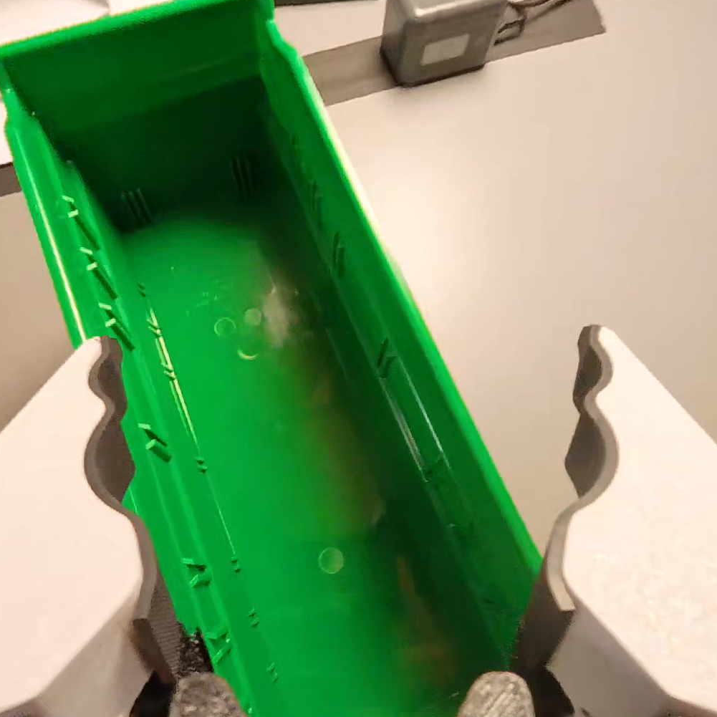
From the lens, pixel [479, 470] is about 16.9 cm away.
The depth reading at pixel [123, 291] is 24.9 cm.
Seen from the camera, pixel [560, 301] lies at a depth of 40.0 cm.
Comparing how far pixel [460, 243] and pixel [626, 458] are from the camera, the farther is pixel [460, 243].
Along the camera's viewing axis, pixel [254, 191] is 30.0 cm out.
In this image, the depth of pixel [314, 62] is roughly 44.3 cm.
